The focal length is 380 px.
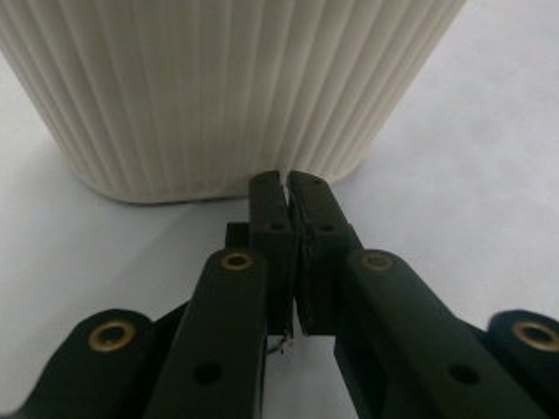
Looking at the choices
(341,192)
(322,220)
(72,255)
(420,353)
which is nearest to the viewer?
(420,353)

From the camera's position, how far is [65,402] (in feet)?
0.147

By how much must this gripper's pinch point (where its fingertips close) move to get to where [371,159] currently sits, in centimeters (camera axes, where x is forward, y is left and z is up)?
(2.1, -2.7, 1.9)

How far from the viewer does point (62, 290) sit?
97 mm

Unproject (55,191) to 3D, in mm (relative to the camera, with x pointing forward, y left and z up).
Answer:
(108, 66, 5)

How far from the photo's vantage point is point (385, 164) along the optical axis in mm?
133

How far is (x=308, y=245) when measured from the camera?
3.06 inches

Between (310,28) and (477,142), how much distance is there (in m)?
0.104

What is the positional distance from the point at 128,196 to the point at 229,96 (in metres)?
0.044

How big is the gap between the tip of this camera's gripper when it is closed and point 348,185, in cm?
2.6

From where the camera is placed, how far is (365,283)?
0.210ft

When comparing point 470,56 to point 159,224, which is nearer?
point 159,224

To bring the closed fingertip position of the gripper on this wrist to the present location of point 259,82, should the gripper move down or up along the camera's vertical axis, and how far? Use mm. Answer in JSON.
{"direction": "up", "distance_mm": 29}

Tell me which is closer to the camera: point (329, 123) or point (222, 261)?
point (222, 261)

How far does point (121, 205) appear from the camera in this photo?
0.110 meters

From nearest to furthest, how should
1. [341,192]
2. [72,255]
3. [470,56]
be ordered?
[72,255]
[341,192]
[470,56]

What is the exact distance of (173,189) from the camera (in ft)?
0.344

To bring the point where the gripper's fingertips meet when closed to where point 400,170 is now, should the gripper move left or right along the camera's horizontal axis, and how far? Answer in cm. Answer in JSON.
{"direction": "right", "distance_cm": 3.7}

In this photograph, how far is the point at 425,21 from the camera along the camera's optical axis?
7.2 centimetres

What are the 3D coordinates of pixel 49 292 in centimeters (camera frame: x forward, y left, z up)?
(9.7, 6.1, -2.2)

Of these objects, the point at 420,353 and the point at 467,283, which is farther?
the point at 467,283

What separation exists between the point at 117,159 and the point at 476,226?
0.112m

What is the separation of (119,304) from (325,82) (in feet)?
0.250

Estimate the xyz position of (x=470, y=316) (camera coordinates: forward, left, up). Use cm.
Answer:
(11.4, -5.6, -3.2)

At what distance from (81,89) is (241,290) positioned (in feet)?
0.159

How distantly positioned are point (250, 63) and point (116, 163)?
1.64 inches

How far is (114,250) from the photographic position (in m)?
0.104
